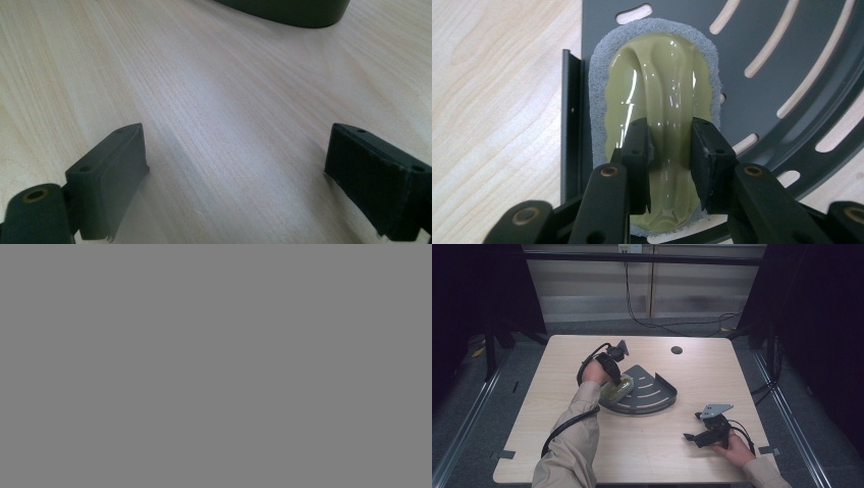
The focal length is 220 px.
1. In this photo, does the sponge near <656, 80> lie less than 21 cm from the point the shot was taken from?
Yes.
2. What's the length of the vector from the sponge near <656, 80> to the spot at pixel <853, 85>?
16.4 cm.
3. farther from camera: the spot at pixel <602, 169> or the spot at pixel <790, 145>?
The spot at pixel <790, 145>.
4. Estimate how far from the lens the spot at pixel <580, 133> is.
15.7 cm.
5. At what distance from the camera does the spot at pixel <662, 120> appear?
9.6 cm.
6. Please compute the straight-line distance between the spot at pixel <497, 205> and the spot at pixel <748, 169>.
17.6 cm.
